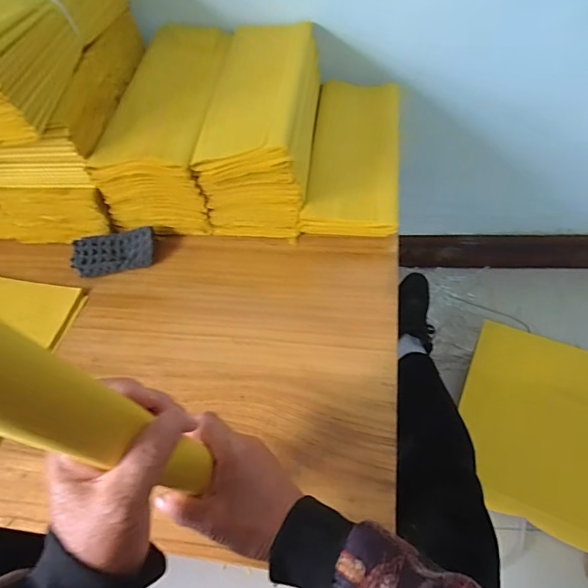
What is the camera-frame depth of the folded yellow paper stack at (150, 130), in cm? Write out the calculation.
Edge pixels: (178, 26), (158, 231)
Physical size across the line of sight ~ 30.7 cm
Size in the image = sqrt((178 - 158)**2 + (231 - 26)**2) = 206 px
Focal length ~ 430 px
Distance from the camera = focal length * physical size / size in the image = 430 * 30.7 / 206 = 64.1 cm
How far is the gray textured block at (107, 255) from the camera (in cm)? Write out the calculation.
Edge pixels: (70, 261), (154, 246)
Physical size across the line of sight ~ 11.4 cm
Size in the image = sqrt((154 - 70)**2 + (261 - 246)**2) = 85 px
Distance from the camera = focal length * physical size / size in the image = 430 * 11.4 / 85 = 57.7 cm
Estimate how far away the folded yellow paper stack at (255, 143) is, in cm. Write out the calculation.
Edge pixels: (268, 26), (240, 236)
Physical size across the line of sight ~ 30.6 cm
Size in the image = sqrt((268 - 240)**2 + (236 - 26)**2) = 212 px
Distance from the camera = focal length * physical size / size in the image = 430 * 30.6 / 212 = 62.1 cm
